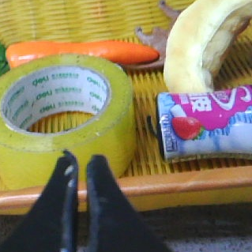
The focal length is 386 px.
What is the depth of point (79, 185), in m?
0.093
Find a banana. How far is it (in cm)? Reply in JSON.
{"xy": [213, 23], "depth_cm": 30.5}
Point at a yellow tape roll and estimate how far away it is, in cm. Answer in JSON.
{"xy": [57, 114], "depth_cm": 33.6}
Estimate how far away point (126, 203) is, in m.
0.085
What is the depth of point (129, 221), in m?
0.078
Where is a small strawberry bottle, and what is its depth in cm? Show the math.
Pixel: (220, 122)
Edge pixels: (224, 90), (226, 157)
Apparent span = √((226 - 224)² + (157 - 90)²) = 67 px
Real span ≈ 4.3 cm
Distance from the camera = focal length × real span / apparent span = 386 × 4.3 / 67 = 24.8 cm
